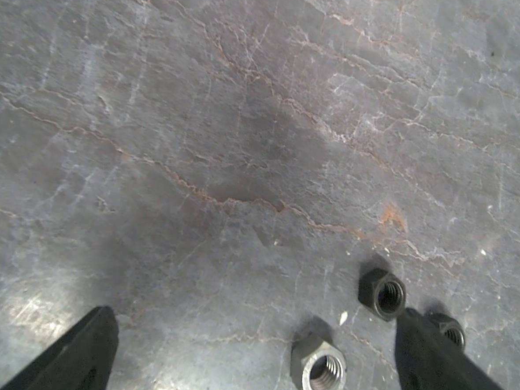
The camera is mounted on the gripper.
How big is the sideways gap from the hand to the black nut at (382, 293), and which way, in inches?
2.8 to the right
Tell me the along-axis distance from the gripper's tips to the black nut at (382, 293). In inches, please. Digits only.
1.9
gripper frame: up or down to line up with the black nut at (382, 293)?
down
